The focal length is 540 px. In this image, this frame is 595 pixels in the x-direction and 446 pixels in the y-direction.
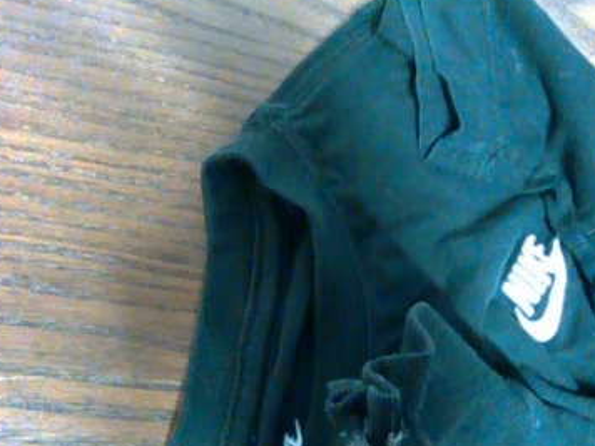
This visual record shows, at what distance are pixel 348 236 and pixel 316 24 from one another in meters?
0.08

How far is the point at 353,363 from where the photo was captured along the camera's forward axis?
0.17 m

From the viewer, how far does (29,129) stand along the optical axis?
6.96 inches

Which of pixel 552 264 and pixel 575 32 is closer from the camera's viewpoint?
pixel 552 264

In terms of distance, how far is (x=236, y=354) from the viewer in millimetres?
164

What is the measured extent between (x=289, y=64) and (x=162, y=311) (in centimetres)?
9.7

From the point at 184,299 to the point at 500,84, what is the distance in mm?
134

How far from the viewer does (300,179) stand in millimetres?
176

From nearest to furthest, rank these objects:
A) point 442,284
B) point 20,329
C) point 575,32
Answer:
point 20,329 → point 442,284 → point 575,32

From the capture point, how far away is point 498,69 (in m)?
0.20

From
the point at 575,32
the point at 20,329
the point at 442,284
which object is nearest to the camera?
the point at 20,329

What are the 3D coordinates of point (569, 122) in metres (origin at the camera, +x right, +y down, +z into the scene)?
(0.098, -0.037, 0.186)

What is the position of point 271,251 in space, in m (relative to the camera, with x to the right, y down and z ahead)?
(-0.007, 0.009, 0.173)

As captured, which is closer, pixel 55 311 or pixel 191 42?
pixel 55 311

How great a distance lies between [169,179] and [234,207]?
2.3cm

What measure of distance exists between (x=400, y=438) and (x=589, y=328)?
0.461ft

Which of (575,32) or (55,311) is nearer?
(55,311)

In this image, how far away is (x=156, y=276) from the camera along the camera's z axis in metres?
0.17

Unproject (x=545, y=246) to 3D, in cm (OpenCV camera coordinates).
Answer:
(9.2, 0.9, 19.1)

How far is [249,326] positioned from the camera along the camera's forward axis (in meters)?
0.17

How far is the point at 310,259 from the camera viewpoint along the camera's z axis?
17.2cm

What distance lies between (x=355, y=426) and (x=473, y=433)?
0.10m

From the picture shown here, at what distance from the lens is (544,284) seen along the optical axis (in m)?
0.19
